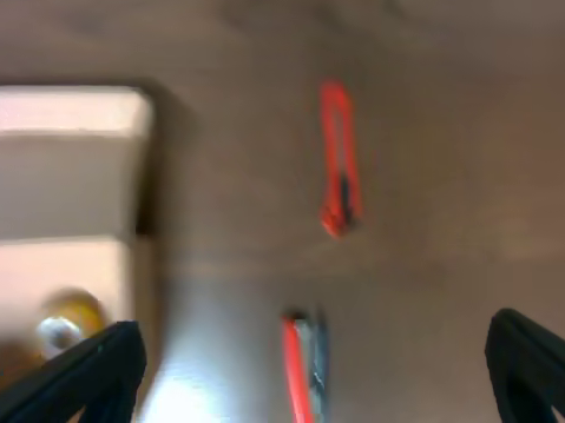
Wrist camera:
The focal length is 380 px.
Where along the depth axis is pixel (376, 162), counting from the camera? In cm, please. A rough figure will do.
39 cm from the camera.

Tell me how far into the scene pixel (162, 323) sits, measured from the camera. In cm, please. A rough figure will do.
Around 36 cm.

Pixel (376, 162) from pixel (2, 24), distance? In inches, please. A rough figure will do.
Around 15 in, point to point.

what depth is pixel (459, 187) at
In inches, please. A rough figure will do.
Roughly 16 in from the viewpoint.

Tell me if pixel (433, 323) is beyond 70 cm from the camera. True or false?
False.

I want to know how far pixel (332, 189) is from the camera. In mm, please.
Roughly 386 mm from the viewpoint.

